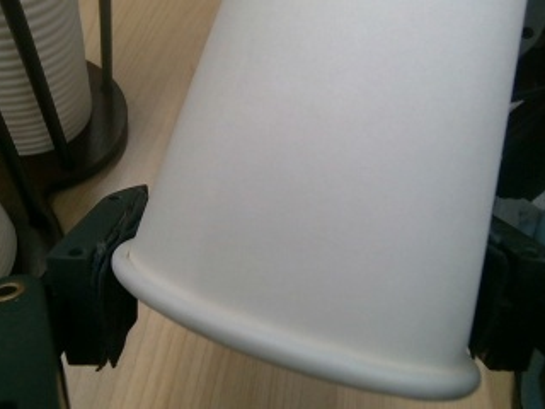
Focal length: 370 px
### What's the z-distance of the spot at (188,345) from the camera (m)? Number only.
0.187

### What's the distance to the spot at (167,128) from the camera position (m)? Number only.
0.251

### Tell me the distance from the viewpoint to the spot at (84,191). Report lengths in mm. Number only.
210

